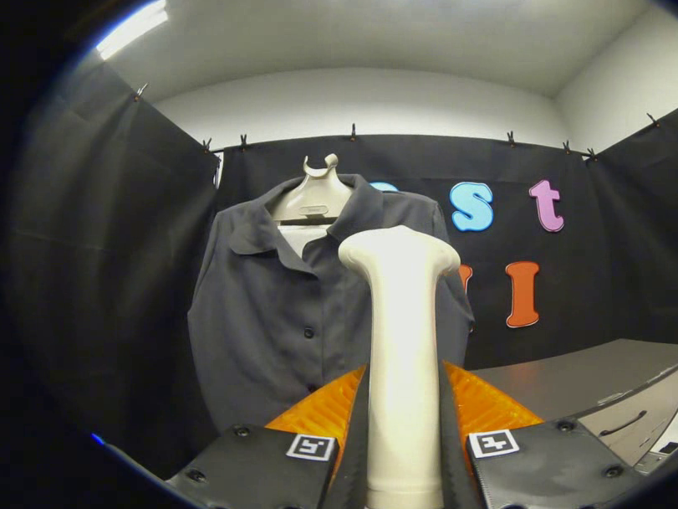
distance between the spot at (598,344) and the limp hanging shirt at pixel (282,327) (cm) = 141.7
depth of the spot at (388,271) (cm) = 15.6
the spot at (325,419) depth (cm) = 8.6
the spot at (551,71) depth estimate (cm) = 127.9
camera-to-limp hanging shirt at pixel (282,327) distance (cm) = 38.8
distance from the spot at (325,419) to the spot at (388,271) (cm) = 9.9
